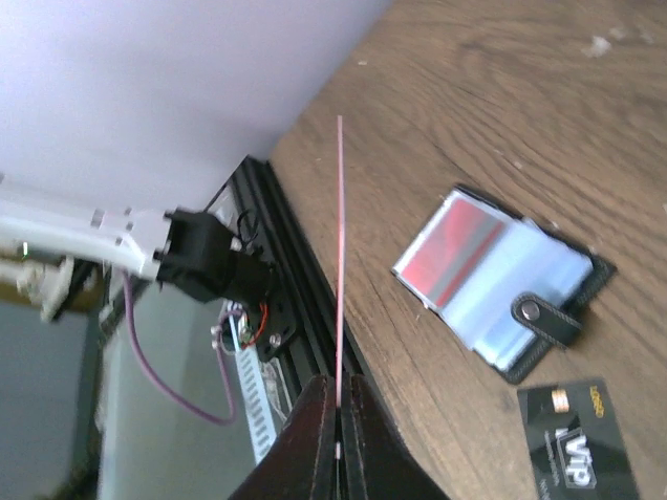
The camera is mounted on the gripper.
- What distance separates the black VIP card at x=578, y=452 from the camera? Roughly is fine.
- Roughly 245 mm.
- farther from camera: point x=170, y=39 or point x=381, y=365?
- Point x=170, y=39.
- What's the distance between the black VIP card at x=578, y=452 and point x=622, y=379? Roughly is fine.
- They're about 51 mm apart.
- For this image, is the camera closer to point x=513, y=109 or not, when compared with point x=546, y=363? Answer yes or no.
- no
